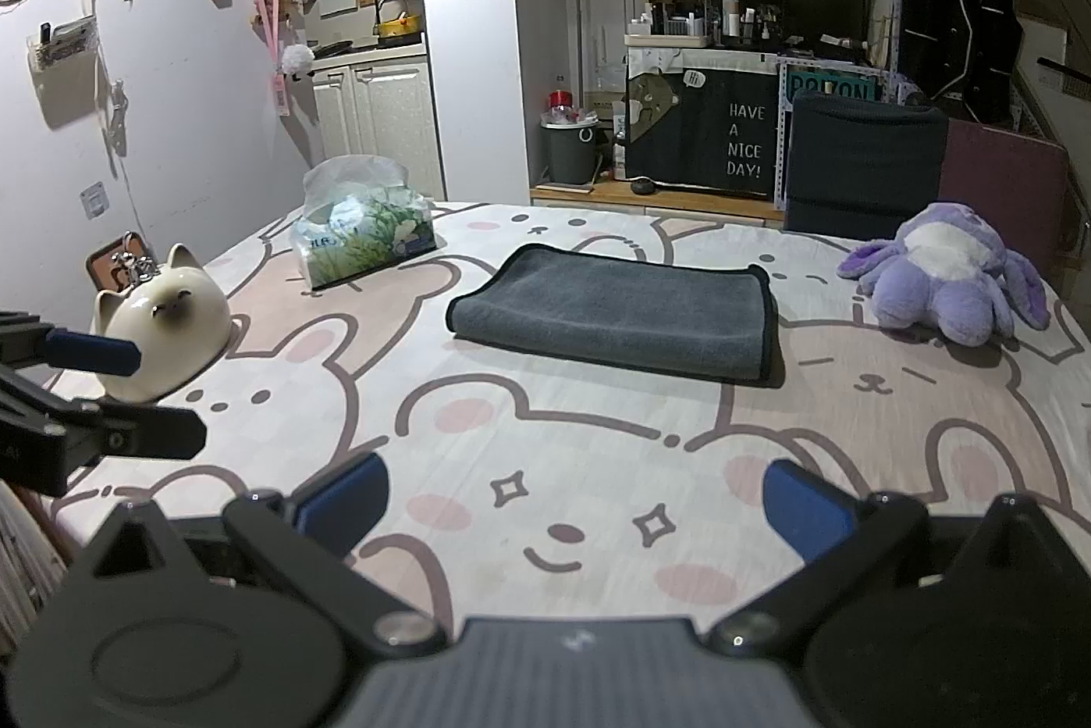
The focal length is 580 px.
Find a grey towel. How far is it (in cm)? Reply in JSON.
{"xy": [623, 313], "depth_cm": 56.1}
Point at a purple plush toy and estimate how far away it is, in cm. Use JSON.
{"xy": [943, 264], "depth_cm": 50.1}
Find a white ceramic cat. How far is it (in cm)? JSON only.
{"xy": [176, 316], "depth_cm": 49.0}
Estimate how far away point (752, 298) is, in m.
0.572
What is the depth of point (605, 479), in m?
0.396
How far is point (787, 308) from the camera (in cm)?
57.4
